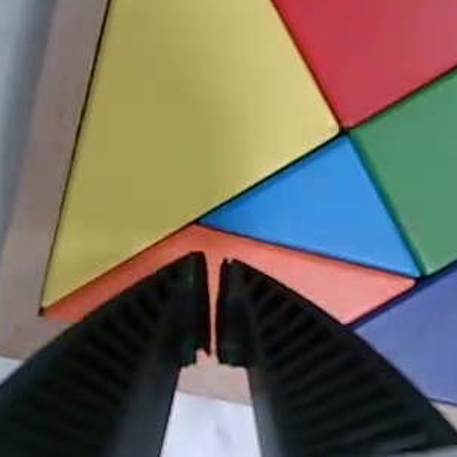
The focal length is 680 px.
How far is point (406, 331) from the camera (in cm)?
14.1
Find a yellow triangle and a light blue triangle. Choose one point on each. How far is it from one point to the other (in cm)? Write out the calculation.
Yellow triangle: pixel (204, 102), depth ≈ 13.0 cm
Light blue triangle: pixel (322, 207), depth ≈ 13.4 cm
Offset in the image plane ≈ 3.1 cm
Depth offset = 13.4 − 13.0 = 0.4 cm
Distance = √(offset in the image plane² + depth offset²) = √(3.1² + 0.4²) = 3.1 cm
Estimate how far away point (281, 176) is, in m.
0.133
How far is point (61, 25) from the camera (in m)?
0.131
